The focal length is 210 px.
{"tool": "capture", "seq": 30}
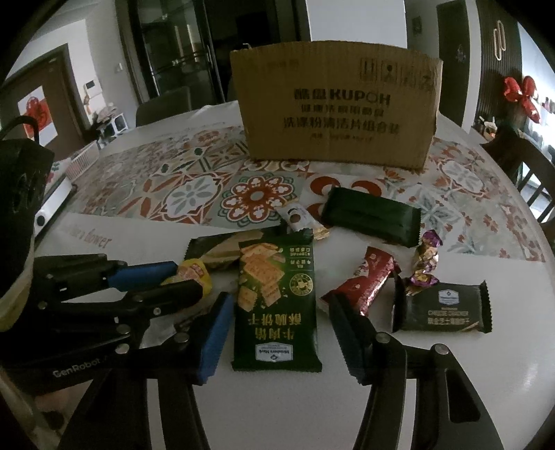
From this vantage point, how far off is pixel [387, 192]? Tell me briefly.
About 202 millimeters.
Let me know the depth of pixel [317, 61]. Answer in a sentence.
It's about 155 millimeters away.
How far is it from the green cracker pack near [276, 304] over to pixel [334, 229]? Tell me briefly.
About 88 millimeters.
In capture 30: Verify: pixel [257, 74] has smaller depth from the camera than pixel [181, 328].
No.
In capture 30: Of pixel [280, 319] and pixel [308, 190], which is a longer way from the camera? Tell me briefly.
Pixel [308, 190].
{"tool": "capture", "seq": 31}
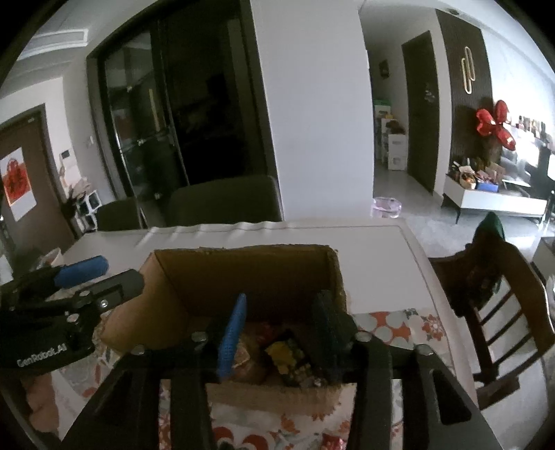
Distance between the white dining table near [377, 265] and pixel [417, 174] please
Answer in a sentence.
My estimate is 2923 millimeters.
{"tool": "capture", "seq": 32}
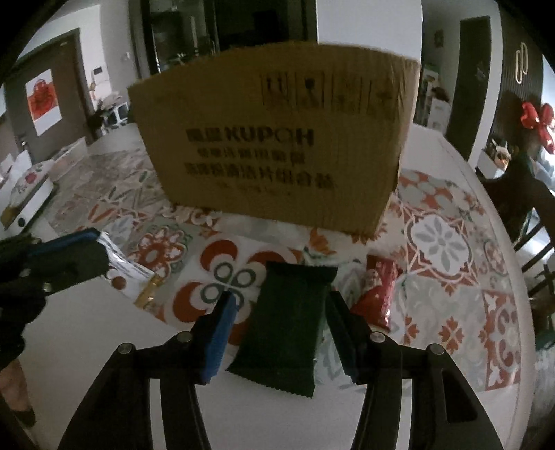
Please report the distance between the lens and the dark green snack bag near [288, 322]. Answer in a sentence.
I'd estimate 134 millimeters.
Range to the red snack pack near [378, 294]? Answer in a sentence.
It's 126 millimeters away.
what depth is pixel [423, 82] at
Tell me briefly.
Roughly 2101 millimeters from the viewpoint.
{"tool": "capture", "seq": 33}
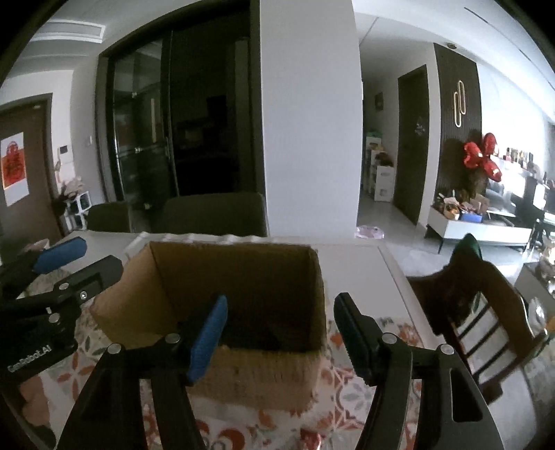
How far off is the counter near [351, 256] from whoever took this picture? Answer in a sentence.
I'd say 498 millimeters.
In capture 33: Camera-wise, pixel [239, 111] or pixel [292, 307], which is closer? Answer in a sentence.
Pretty sure it's pixel [292, 307].
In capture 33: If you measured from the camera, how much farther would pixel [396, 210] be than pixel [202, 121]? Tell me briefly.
Close to 1558 millimeters.
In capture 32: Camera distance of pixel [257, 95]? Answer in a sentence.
I'd say 112 millimeters.
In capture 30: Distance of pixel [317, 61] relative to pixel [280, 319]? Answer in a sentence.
They're about 226 millimeters apart.
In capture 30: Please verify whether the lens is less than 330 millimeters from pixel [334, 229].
Yes.
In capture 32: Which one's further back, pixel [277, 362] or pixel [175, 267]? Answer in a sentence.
Pixel [175, 267] is deeper.
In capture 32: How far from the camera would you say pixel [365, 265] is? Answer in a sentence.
It's roughly 164 millimeters from the lens.
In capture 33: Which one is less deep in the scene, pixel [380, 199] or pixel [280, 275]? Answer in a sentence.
The closer one is pixel [280, 275].
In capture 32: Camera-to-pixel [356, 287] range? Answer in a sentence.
The depth is 152 millimeters.
